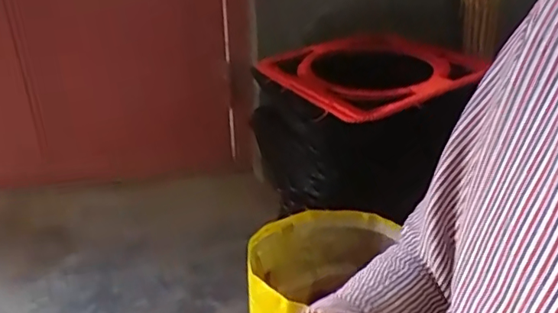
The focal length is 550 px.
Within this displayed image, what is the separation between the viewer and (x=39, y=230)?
115.2 cm

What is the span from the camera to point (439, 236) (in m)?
0.386

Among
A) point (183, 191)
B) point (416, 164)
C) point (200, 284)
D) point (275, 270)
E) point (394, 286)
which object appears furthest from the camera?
point (183, 191)

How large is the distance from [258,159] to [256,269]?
0.585 meters

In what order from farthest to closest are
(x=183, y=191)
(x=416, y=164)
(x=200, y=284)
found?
(x=183, y=191) → (x=200, y=284) → (x=416, y=164)

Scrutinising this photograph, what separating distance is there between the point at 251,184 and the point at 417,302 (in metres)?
1.006

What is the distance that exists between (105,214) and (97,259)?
3.71 inches

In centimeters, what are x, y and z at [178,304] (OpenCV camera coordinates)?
(-18.4, 27.1, 101.1)

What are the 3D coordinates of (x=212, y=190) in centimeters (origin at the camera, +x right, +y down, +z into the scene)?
(-15.8, 8.0, 130.3)

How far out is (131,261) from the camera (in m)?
1.106

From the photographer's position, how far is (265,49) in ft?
3.794

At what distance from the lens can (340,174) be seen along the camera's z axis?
2.877 feet

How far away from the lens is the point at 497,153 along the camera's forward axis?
1.168 feet

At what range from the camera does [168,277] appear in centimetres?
105.7

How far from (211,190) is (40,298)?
43.6 centimetres

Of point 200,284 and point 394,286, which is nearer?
point 394,286

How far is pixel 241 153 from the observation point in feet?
4.390

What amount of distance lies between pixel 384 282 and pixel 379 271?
1.3cm

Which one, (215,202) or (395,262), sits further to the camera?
(215,202)

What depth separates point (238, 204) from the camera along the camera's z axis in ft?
4.471

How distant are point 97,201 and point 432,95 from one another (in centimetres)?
70.9

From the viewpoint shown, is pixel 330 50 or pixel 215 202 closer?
pixel 330 50

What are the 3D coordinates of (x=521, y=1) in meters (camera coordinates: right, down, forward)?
(0.440, -0.281, 1.000)
